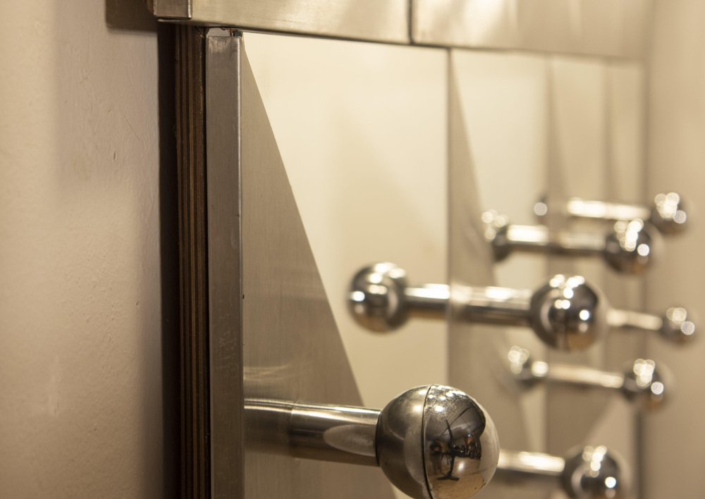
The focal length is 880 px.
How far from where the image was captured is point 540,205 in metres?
0.52

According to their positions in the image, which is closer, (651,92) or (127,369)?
(127,369)

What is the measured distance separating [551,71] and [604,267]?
0.23 meters

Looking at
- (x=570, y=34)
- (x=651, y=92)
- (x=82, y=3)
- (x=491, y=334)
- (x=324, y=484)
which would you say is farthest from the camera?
(x=651, y=92)

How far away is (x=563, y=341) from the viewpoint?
422mm

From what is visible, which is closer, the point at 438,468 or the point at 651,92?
the point at 438,468

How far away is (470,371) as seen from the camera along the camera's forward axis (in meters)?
0.43

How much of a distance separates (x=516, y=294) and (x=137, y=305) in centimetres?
26

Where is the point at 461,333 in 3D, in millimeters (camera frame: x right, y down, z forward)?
(52, 40, 419)

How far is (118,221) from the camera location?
0.23 meters

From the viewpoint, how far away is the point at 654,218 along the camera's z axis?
68 centimetres

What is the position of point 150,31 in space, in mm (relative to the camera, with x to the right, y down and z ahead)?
(-54, -59, 236)

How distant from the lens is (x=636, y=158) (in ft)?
2.82

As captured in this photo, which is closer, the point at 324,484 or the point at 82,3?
the point at 82,3

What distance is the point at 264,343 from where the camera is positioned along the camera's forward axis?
0.26 m

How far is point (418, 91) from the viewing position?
0.36 m

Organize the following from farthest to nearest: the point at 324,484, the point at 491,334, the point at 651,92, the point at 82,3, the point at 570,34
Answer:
the point at 651,92
the point at 570,34
the point at 491,334
the point at 324,484
the point at 82,3

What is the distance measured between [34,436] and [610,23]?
1.89 feet

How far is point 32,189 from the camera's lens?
7.9 inches

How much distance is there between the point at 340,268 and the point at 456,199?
11cm

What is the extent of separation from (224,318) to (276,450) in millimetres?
48

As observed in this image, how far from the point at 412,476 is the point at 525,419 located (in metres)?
0.30

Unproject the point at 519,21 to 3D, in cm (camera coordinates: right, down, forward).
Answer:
(9, -12, 46)
